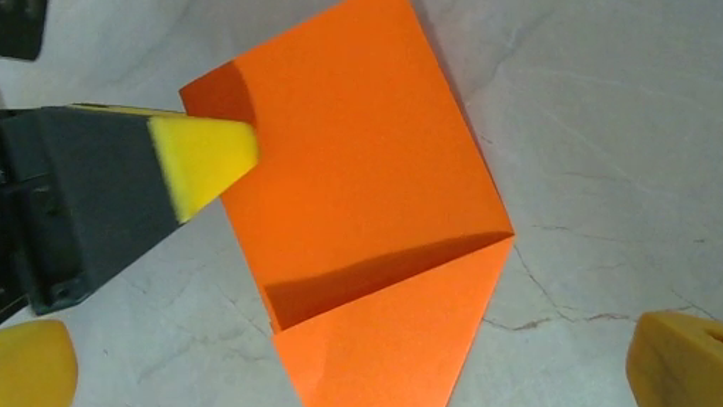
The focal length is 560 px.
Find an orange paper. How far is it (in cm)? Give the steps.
Position in the image: (373, 231)
Endpoints: (280, 35), (447, 402)
Apparent size = sqrt((447 - 280)**2 + (402 - 35)**2) = 403 px
Physical size ~ 14.1 cm
Distance = focal length * physical size / apparent size = 560 * 14.1 / 403 = 19.6 cm
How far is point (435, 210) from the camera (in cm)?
18.8
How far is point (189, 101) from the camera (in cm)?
21.3
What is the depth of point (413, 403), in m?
0.190
